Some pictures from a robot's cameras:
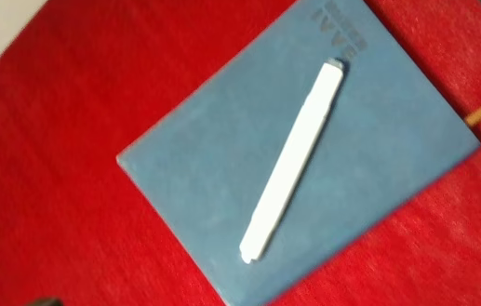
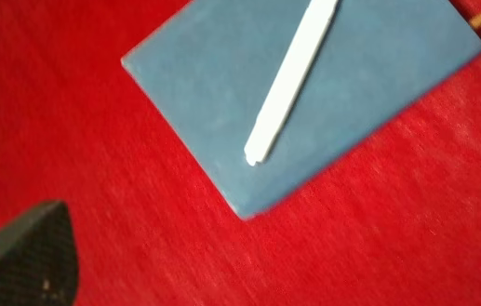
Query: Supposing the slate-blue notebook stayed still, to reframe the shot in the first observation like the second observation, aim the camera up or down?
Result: down
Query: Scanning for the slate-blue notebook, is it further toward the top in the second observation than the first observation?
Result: yes
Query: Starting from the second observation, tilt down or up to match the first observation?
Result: up
